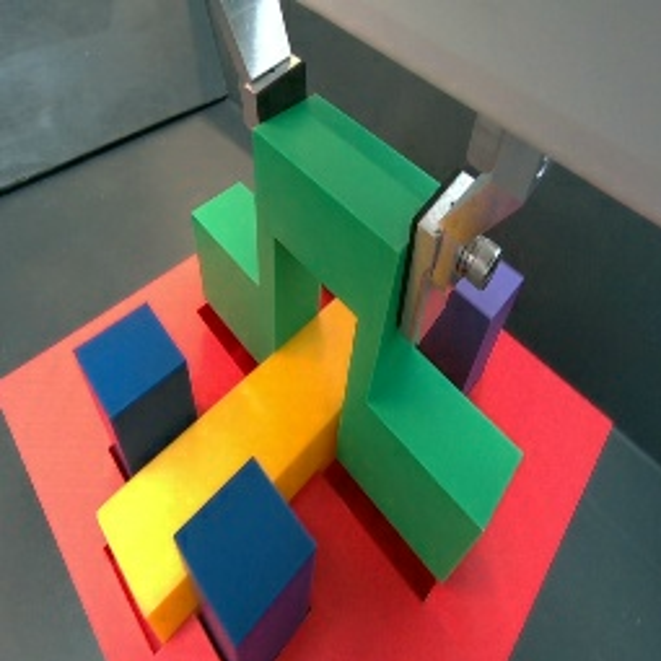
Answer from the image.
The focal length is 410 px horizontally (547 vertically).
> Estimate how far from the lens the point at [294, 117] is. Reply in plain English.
The point at [294, 117] sits about 13.2 cm away.
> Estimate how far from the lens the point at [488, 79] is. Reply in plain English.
The point at [488, 79] sits about 6.7 cm away.
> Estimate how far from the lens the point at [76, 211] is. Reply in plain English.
The point at [76, 211] sits about 34.9 cm away.
